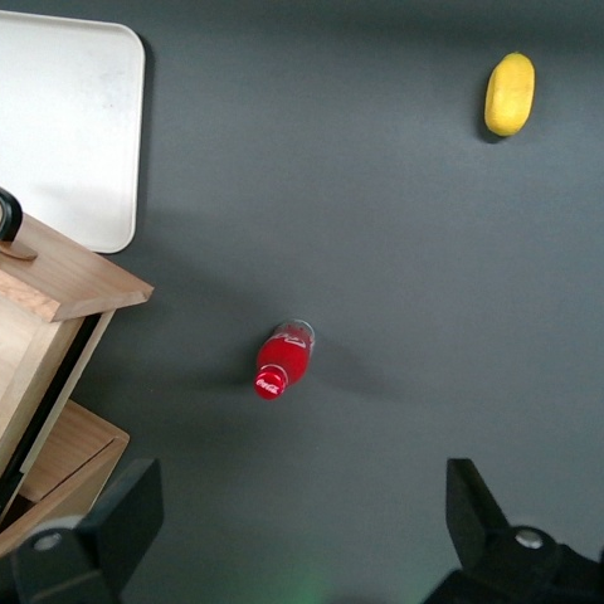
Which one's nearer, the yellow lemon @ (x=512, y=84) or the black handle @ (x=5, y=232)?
black handle
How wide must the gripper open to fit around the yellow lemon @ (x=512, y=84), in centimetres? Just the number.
5.0
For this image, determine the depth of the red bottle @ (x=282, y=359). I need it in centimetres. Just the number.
48.1
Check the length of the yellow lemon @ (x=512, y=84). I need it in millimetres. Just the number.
90
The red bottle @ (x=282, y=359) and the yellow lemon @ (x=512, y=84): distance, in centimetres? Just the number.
38.4
